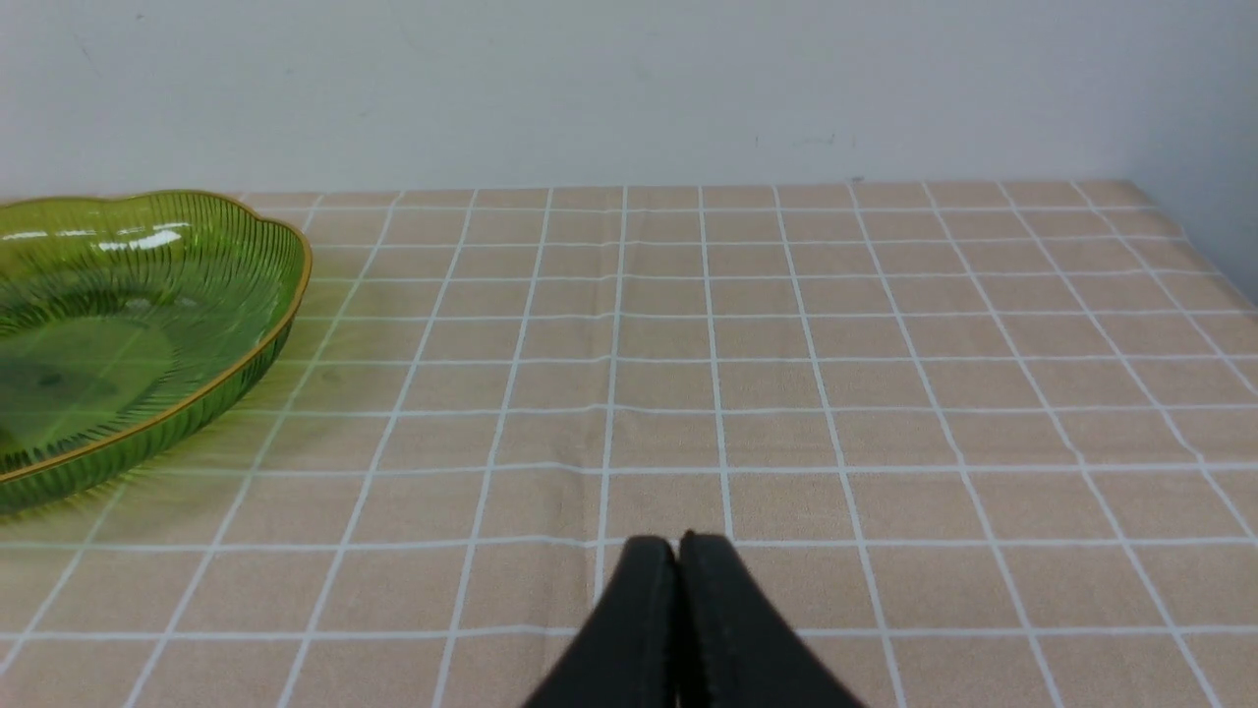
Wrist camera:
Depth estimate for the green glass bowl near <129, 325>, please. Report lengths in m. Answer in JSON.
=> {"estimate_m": 0.449}
